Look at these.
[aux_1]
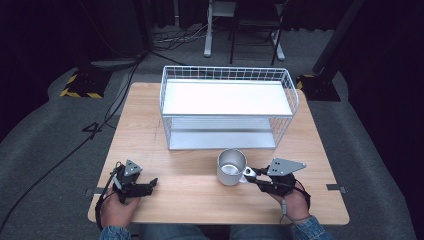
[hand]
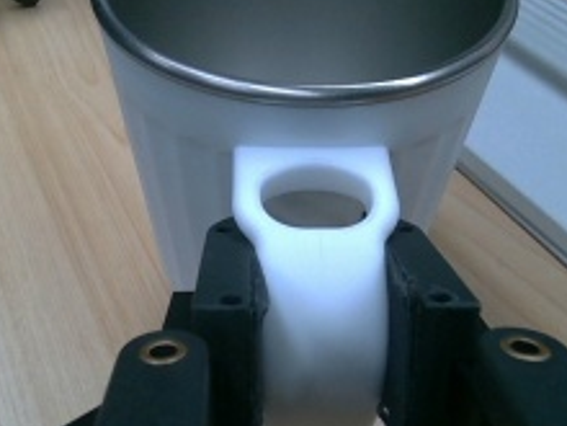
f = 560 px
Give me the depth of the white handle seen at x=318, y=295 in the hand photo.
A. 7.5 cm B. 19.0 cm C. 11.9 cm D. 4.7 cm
A
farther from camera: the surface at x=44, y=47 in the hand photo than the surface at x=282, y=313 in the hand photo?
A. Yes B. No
A
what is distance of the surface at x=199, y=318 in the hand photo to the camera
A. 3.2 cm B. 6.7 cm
B
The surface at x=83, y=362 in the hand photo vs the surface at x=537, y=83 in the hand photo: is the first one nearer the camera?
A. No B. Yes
B
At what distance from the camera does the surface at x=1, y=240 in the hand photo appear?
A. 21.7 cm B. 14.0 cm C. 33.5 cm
A
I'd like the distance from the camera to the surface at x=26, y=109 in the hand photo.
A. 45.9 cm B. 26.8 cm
B
